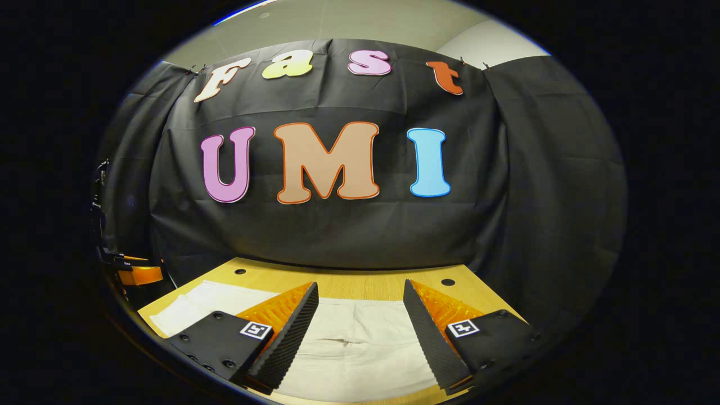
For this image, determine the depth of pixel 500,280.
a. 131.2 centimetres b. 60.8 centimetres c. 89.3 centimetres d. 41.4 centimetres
b. 60.8 centimetres
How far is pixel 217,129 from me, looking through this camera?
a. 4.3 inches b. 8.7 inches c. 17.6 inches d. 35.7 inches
c. 17.6 inches
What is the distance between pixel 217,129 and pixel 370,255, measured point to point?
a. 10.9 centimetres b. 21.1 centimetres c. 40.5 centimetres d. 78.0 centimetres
d. 78.0 centimetres
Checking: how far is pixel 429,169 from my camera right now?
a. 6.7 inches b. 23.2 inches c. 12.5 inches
b. 23.2 inches
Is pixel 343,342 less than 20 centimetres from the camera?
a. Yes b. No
b. No
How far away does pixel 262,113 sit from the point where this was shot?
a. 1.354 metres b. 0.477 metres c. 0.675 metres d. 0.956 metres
b. 0.477 metres
